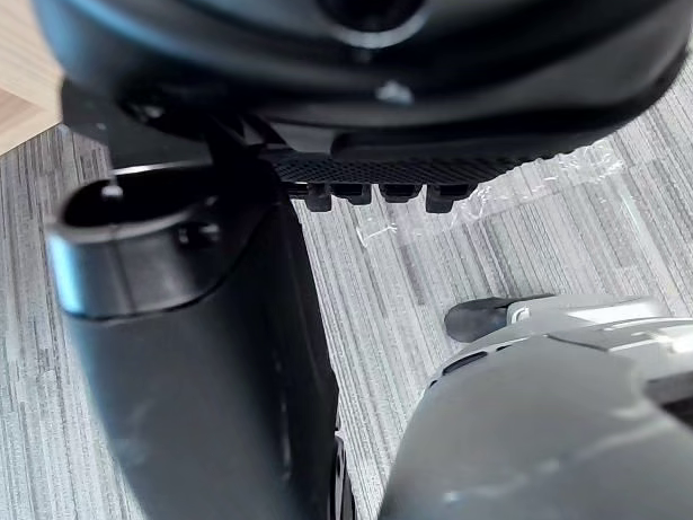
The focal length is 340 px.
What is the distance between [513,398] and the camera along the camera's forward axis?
0.371 ft

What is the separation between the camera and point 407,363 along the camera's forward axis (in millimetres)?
544

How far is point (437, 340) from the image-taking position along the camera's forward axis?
53.6 cm

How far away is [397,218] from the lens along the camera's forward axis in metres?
0.57

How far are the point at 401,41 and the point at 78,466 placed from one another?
0.96m

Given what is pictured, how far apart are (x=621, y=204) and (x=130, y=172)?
2.057ft

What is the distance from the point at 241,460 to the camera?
39mm

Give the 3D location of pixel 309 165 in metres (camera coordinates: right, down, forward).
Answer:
(-0.008, -0.019, 0.070)

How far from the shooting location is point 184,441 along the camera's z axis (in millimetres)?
38

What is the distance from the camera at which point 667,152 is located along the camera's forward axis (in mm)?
487

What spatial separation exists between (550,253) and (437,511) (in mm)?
515

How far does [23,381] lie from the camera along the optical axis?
30.14 inches

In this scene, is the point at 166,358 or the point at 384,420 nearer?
the point at 166,358

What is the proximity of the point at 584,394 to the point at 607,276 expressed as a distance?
0.49m

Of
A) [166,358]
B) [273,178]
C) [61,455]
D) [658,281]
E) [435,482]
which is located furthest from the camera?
[61,455]

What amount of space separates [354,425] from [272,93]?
0.59m

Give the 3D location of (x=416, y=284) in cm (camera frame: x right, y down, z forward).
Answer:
(11.3, 4.0, 55.4)

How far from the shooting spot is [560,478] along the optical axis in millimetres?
79

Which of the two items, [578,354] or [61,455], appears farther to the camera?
[61,455]

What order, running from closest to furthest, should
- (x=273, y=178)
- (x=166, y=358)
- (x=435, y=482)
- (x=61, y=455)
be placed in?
(x=166, y=358) → (x=273, y=178) → (x=435, y=482) → (x=61, y=455)

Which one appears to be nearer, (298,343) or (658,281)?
(298,343)

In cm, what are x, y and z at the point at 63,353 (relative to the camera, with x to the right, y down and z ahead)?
(-60.2, 19.9, 73.0)
